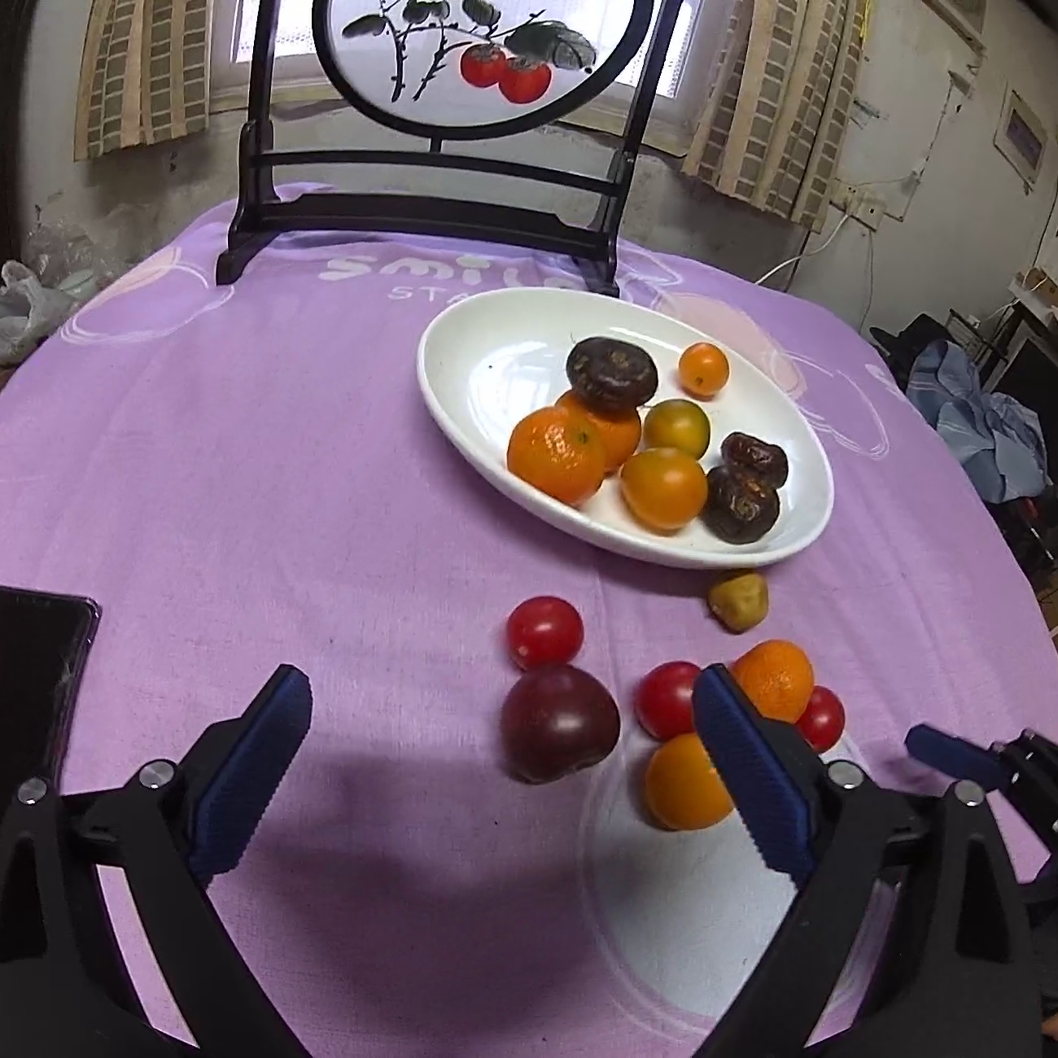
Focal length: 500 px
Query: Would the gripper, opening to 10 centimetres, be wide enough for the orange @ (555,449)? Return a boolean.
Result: True
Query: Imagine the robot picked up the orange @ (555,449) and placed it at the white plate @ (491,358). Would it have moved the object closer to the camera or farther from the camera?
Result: Farther.
